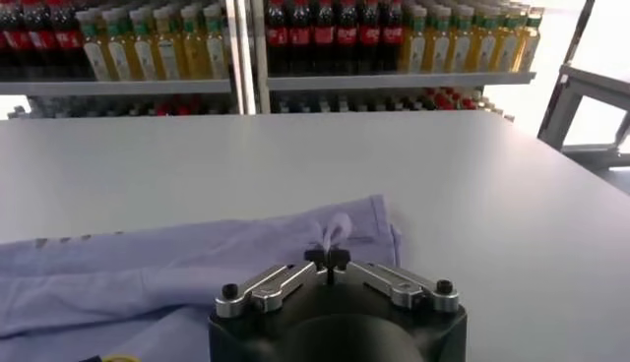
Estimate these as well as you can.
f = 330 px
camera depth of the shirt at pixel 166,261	26.1 cm
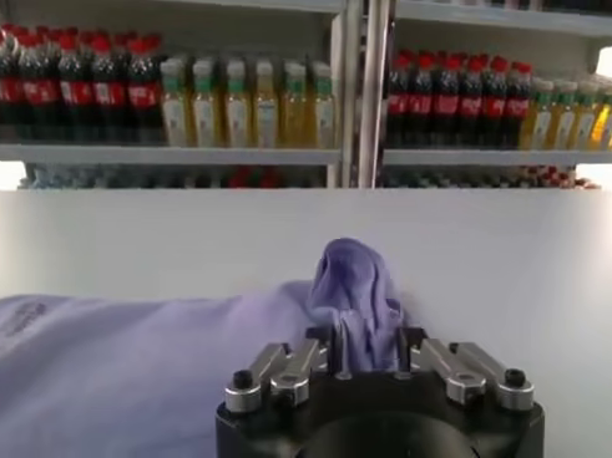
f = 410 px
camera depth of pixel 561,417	21.5 cm
